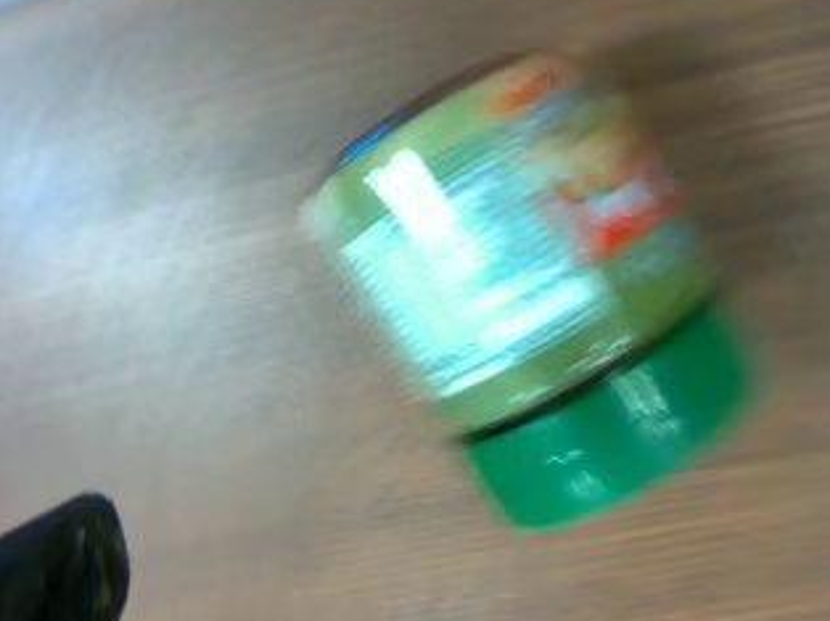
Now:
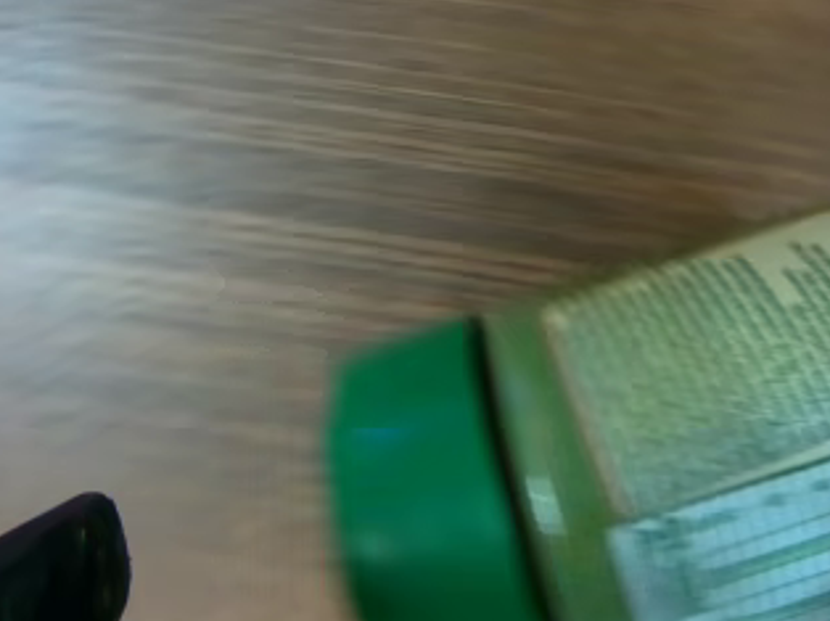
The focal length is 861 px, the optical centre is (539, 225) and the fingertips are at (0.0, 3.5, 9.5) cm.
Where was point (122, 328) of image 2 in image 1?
[226, 291]
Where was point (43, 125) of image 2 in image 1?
[119, 171]
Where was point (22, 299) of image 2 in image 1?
[152, 295]
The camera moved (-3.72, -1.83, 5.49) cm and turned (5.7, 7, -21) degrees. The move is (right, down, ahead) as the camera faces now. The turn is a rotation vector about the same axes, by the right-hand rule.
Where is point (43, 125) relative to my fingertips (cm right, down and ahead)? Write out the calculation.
Same point in image 1: (119, 171)
Lens distortion: small
Corrected for the turn = (119, 171) rotated by (-5.7, -7, 21) degrees = (23, 79)
Disparity in y = 79 - 125 = -46 px
Pixels from centre = 79 - 225 = -146 px
Depth = (focal length * move down - pixels from centre * move ahead) / disparity = (861 * (-1.83) - (-146) * 5.49) / (-46) = (-1575.63 - (-801.54)) / (-46) = -774.09 / (-46) = 16.8 cm
Right of the camera = (x - centre x) * depth / focal length = (43 - 539) * 16.8 / 861 = -9.7 cm
Down from the camera = (y - centre y) * depth / focal length = (125 - 225) * 16.8 / 861 = -2.0 cm
Offset = (right, down, depth) - fingertips = (-9.7, -2.0, 16.8) - (0.0, 3.5, 9.5) = (-9.7, -5.5, 7.3) cm
Between the fingers? no
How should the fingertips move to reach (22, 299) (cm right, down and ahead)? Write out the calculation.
Same point in image 1: (152, 295)
Lens distortion: small
Corrected for the turn = (152, 295) rotated by (-5.7, -7, 21) degrees = (2, 213)
Disparity in y = 213 - 299 = -86 px
Pixels from centre = 213 - 225 = -12 px
Depth = (focal length * move down - pixels from centre * move ahead) / disparity = (861 * (-1.83) - (-12) * 5.49) / (-86) = (-1575.63 - (-65.88)) / (-86) = -1509.75 / (-86) = 17.6 cm
Right of the camera = (x - centre x) * depth / focal length = (22 - 539) * 17.6 / 861 = -10.6 cm
Down from the camera = (y - centre y) * depth / focal length = (299 - 225) * 17.6 / 861 = 1.5 cm
Offset = (right, down, depth) - fingertips = (-10.6, 1.5, 17.6) - (0.0, 3.5, 9.5) = (-10.6, -2.0, 8.1) cm
Between the fingers? no
